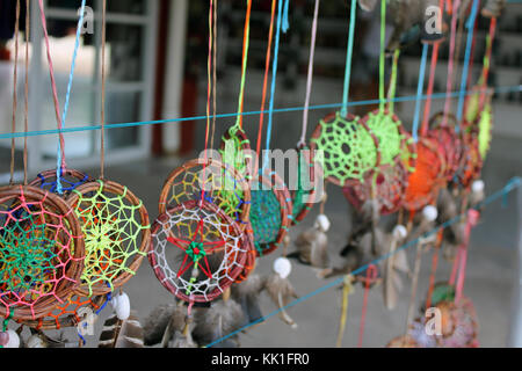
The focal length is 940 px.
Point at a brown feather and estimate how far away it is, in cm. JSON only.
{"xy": [122, 333], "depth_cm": 76.3}
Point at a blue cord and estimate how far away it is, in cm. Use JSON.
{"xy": [420, 93], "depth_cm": 108.0}
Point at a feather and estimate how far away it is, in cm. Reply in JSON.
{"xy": [218, 324], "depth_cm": 83.9}
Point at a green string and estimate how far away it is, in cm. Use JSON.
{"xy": [393, 81], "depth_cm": 99.7}
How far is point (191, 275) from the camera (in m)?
0.773
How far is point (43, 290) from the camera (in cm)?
68.4
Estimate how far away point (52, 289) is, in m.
0.681
